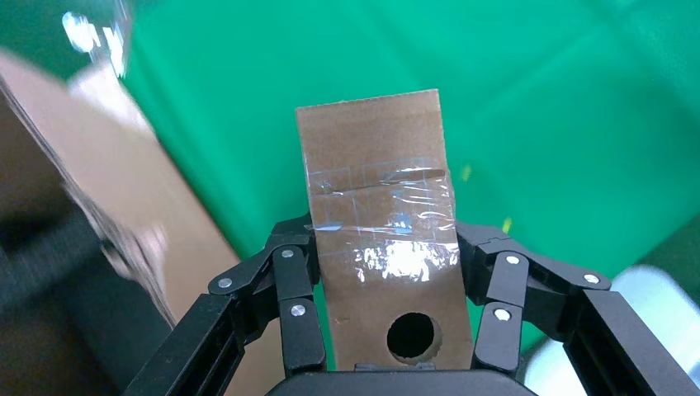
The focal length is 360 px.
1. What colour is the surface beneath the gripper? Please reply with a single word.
Green
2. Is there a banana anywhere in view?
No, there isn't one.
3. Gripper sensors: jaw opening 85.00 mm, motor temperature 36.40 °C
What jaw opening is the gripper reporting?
85.00 mm
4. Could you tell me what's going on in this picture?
A black two-sided gripper is around a flat brown piece with clear, shiny tape across it and a round hole near one end. Below is a bright green surface, with a blurry brown cardboard item at the left. A pale, rounded object is partly visible at the lower right.
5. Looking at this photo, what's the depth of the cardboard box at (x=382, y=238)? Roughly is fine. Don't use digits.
Thirteen centimetres
